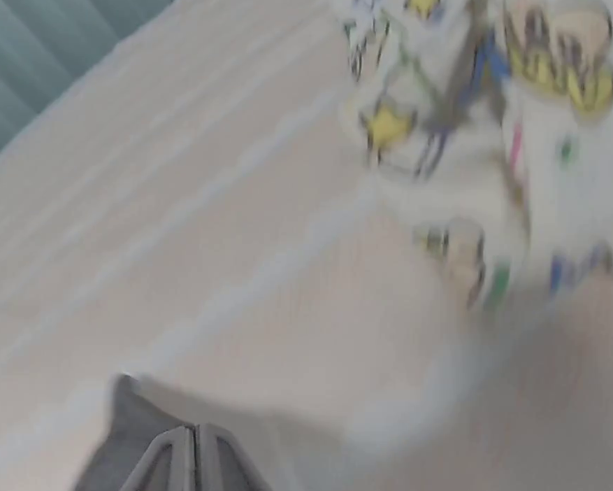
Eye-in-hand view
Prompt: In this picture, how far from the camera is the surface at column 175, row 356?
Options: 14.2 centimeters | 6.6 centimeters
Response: 14.2 centimeters

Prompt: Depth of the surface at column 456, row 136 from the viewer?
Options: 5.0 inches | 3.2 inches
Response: 5.0 inches

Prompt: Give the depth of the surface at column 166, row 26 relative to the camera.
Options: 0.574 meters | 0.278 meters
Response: 0.574 meters

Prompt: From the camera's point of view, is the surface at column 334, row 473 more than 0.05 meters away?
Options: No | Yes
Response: Yes

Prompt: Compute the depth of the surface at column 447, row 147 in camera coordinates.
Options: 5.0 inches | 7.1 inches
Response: 5.0 inches

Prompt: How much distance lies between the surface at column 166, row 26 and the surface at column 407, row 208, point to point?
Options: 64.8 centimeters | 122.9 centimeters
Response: 64.8 centimeters

